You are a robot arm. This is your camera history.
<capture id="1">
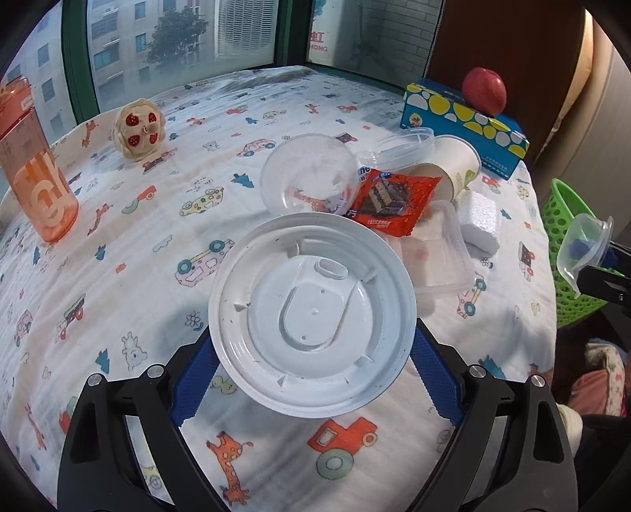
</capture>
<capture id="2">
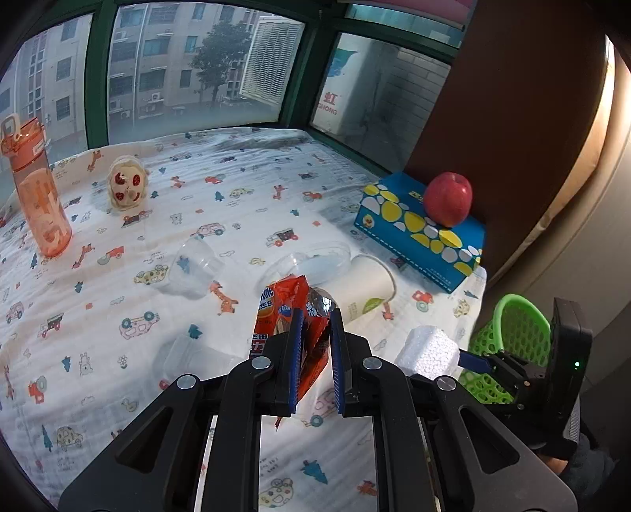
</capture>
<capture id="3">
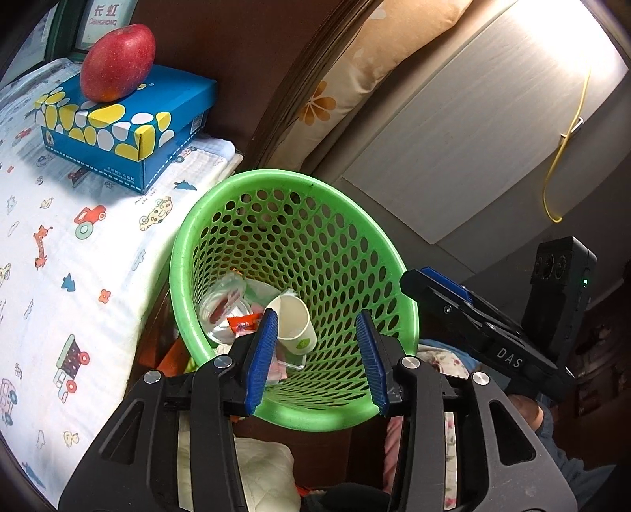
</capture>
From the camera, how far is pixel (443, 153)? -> About 48.0 centimetres
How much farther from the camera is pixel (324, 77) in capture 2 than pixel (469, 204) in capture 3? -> 9.9 centimetres
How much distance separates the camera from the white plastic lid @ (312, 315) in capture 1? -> About 10.4 centimetres
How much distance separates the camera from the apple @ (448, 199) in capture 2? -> About 31.4 centimetres
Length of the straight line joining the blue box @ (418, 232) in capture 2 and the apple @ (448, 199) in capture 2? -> About 7.1 centimetres
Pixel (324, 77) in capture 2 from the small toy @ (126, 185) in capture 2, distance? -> About 69.4 centimetres
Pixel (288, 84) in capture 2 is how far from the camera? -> About 64.9 centimetres
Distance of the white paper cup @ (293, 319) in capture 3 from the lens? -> About 34.0 centimetres
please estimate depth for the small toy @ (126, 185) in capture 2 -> About 28.3 centimetres
